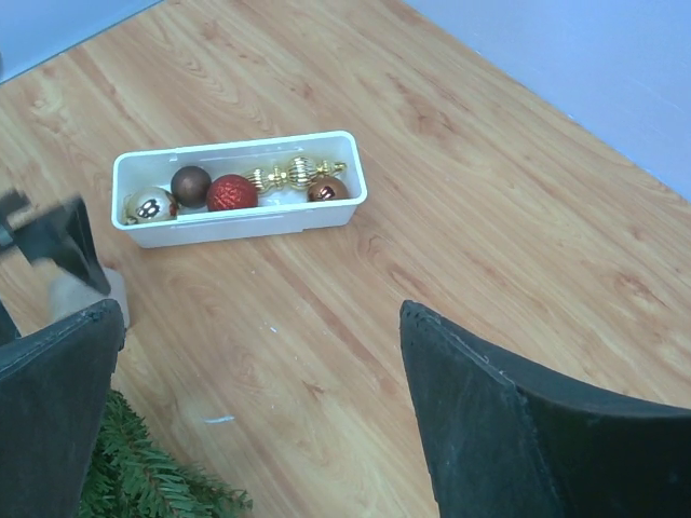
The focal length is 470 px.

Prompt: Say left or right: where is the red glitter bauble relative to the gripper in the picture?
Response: left

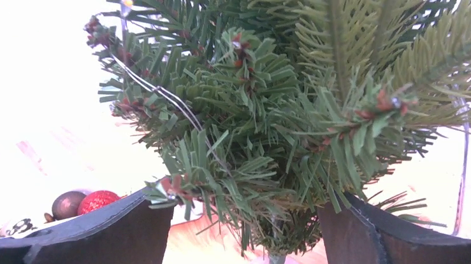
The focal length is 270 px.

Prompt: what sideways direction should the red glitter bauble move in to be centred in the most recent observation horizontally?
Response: right

